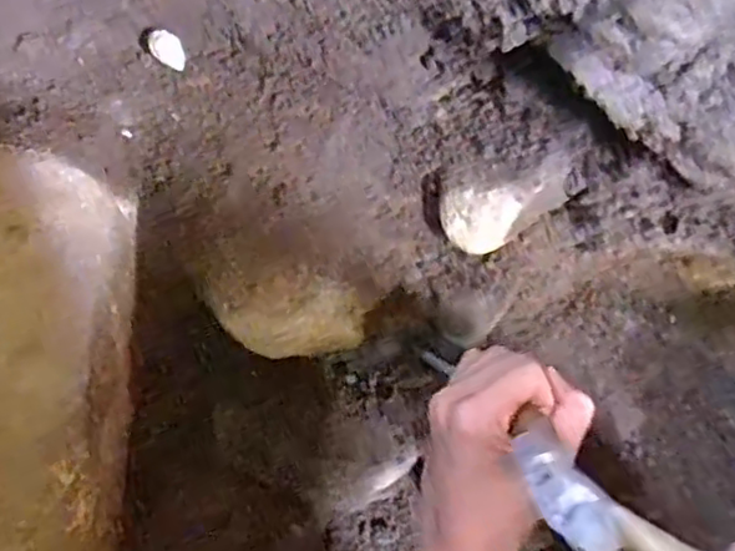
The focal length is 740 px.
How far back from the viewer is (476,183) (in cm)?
47.3

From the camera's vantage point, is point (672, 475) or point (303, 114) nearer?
point (303, 114)

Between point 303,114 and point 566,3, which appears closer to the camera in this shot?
point 566,3

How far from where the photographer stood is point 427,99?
0.504 metres

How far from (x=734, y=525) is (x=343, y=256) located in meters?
0.318

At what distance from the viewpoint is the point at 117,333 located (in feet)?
1.399

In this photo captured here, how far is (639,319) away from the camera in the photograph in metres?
0.580

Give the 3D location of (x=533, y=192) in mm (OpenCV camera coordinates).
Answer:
(99, -53, 472)

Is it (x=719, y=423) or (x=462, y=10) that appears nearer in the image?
(x=462, y=10)

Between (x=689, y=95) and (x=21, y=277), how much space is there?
33.4 centimetres

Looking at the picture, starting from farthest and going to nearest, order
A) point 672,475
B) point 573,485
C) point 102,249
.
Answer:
point 672,475 → point 102,249 → point 573,485

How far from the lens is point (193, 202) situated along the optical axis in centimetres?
47.7

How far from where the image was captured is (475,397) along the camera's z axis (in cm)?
42.0

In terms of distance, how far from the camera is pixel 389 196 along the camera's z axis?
0.489 meters

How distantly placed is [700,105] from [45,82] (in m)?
0.385

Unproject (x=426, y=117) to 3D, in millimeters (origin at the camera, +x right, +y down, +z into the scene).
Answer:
(38, -107, 500)

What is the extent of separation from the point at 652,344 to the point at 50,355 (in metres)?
0.421

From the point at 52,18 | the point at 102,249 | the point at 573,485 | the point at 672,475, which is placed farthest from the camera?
the point at 672,475

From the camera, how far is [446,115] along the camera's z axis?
50.0 cm

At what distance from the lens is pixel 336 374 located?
0.594m

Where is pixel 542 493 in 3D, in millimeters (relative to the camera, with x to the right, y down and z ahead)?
(75, 95, 359)

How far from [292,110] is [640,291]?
0.290 m

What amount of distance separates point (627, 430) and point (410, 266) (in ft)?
0.646
